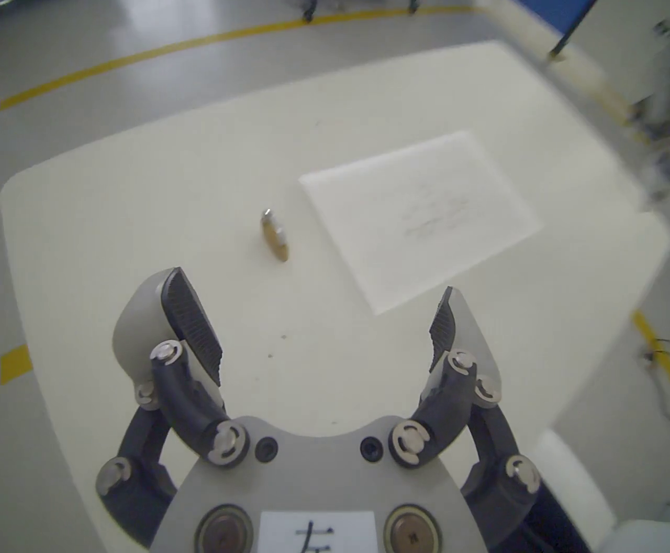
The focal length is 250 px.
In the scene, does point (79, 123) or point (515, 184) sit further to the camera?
point (79, 123)

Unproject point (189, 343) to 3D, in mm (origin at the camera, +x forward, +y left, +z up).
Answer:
(85, 47, -23)

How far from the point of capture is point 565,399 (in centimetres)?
28.9

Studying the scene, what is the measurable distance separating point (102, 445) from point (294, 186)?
13.11 inches

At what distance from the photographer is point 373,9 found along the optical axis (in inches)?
72.11

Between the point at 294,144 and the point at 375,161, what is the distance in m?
0.117

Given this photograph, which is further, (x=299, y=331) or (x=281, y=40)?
(x=281, y=40)

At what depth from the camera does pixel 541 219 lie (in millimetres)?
367

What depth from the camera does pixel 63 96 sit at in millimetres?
1202

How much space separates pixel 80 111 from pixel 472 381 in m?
1.949

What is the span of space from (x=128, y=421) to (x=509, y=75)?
841 mm

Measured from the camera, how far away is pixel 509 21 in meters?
2.002

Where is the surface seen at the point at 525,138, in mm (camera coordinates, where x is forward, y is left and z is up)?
(422, -356, 245)

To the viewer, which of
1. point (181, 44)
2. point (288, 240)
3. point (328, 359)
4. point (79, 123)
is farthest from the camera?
point (181, 44)

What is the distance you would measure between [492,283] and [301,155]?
0.307 m

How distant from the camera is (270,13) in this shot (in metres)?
1.649

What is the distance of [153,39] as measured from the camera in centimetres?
142.0

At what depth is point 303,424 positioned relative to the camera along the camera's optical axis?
0.791 ft

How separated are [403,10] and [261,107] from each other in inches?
100.97

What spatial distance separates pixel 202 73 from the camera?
137.7 centimetres

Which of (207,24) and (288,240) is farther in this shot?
(207,24)

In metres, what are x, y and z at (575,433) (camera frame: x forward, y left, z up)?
(0.296, -0.327, -0.205)

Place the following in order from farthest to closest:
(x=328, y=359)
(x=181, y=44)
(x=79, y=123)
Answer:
(x=181, y=44) > (x=79, y=123) > (x=328, y=359)
